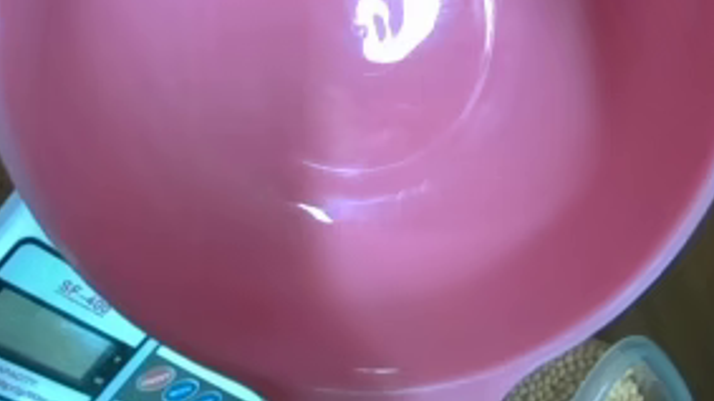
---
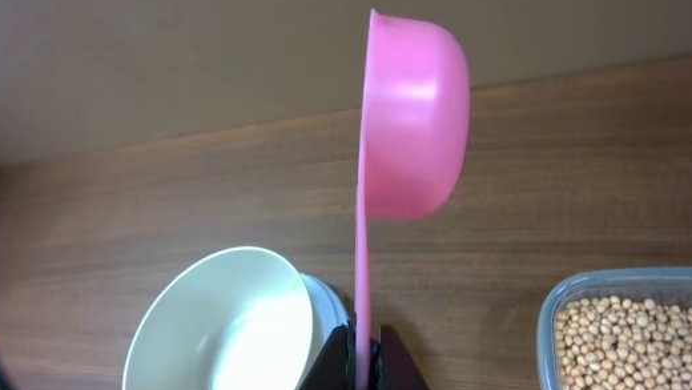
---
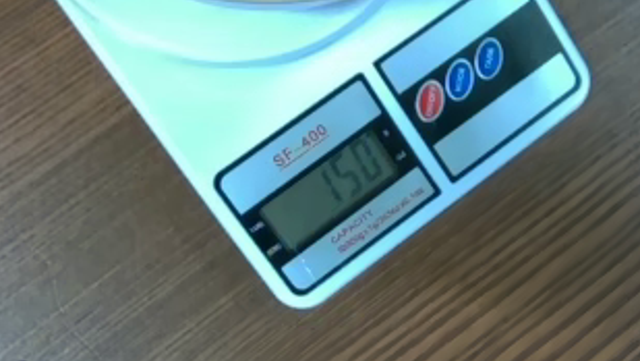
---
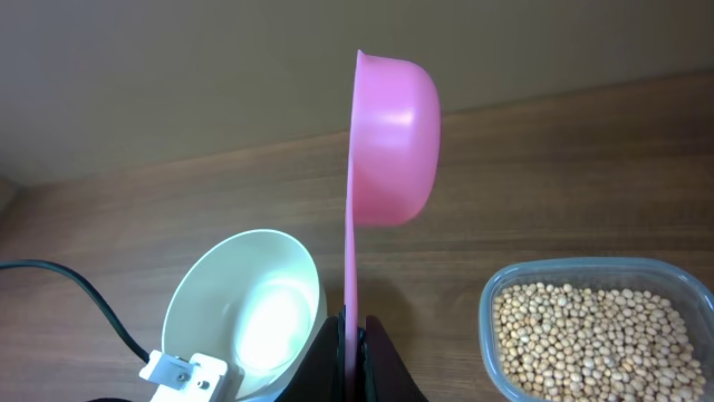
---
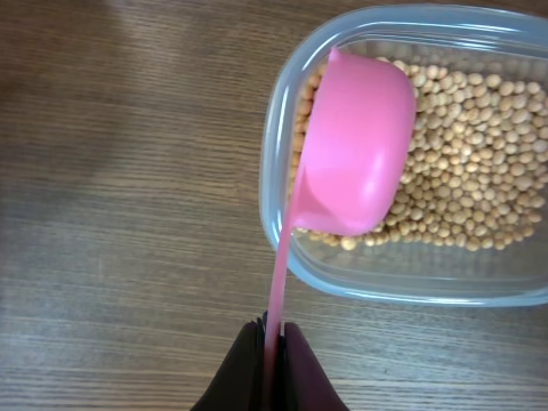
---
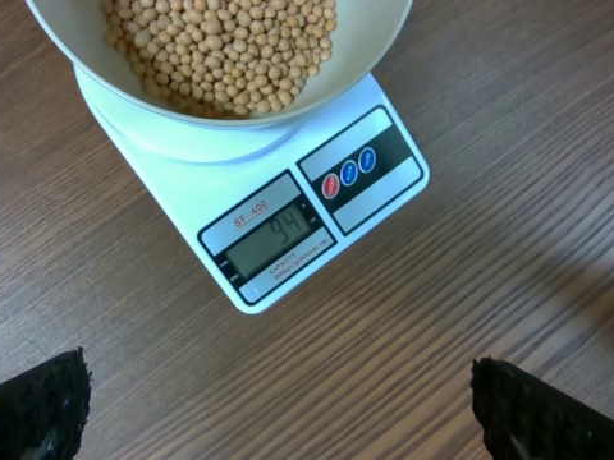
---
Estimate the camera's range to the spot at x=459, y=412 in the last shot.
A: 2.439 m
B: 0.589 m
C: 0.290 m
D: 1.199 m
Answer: C
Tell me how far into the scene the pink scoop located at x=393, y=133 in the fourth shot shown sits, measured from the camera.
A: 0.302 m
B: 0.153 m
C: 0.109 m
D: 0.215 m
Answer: C
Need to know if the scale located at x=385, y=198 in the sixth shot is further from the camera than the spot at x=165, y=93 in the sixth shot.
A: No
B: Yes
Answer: B
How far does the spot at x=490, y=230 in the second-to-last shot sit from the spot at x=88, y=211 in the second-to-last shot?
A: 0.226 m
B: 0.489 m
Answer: A
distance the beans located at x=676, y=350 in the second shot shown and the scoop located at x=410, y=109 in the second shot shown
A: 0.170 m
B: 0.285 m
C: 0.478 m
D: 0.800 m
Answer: B
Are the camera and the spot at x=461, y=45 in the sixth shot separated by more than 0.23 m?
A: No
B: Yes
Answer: B
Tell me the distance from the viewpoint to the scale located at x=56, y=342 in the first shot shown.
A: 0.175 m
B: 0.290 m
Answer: B
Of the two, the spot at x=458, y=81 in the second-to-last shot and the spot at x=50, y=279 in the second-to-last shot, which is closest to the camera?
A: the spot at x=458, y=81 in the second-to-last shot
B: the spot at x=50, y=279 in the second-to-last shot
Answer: A
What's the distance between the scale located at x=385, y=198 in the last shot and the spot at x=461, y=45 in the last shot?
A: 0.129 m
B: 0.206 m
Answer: A
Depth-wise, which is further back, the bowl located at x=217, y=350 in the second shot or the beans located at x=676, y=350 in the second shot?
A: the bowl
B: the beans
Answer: A
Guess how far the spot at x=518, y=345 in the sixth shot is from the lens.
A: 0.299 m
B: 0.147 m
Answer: A
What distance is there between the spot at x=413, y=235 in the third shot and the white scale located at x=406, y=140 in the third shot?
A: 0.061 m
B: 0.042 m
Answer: B
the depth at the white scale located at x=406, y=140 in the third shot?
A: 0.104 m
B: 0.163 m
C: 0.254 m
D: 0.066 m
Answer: C
